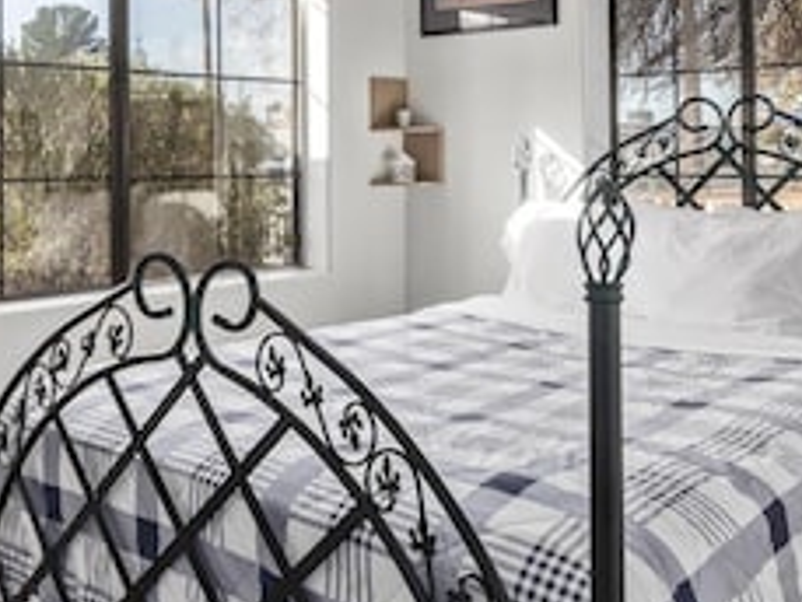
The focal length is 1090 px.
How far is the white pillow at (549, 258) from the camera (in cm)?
341.2
